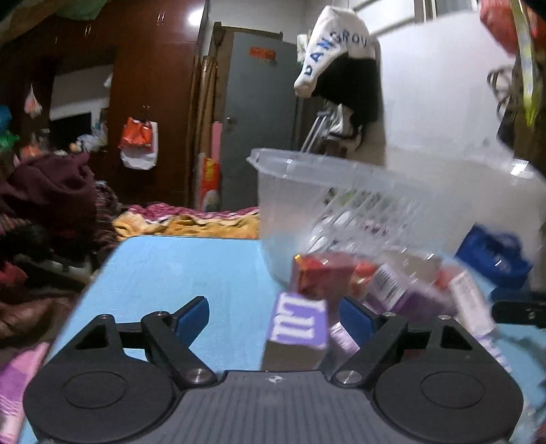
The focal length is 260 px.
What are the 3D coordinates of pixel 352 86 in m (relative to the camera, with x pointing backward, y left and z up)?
(-1.078, -0.408, 0.800)

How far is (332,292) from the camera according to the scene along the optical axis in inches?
7.85

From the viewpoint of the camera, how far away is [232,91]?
7.219 ft

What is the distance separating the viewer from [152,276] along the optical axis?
0.801ft

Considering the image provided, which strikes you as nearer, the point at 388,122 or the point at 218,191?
the point at 388,122

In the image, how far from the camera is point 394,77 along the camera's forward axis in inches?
39.06

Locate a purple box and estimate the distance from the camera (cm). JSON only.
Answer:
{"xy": [297, 328], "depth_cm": 14.7}

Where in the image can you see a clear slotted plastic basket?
(306, 191)

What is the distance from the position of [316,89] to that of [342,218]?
110.2 centimetres

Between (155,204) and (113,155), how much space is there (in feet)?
4.368

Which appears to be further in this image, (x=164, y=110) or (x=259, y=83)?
(x=259, y=83)

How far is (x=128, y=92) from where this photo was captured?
1698mm

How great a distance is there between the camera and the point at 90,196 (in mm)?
660

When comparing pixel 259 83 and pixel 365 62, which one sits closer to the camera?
pixel 365 62

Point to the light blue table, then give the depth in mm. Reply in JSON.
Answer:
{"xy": [177, 269], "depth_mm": 264}

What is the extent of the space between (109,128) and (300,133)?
1.944 metres

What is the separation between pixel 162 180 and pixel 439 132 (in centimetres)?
212.7

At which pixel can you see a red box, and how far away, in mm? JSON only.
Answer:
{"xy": [320, 273], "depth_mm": 191}

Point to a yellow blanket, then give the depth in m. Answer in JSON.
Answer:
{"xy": [191, 225], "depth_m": 1.084}

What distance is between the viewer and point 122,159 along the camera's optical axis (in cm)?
188.9

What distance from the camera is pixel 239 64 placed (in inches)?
82.19

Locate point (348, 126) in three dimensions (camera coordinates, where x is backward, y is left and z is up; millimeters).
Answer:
(-1235, -414, 629)

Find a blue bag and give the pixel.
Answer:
(491, 259)
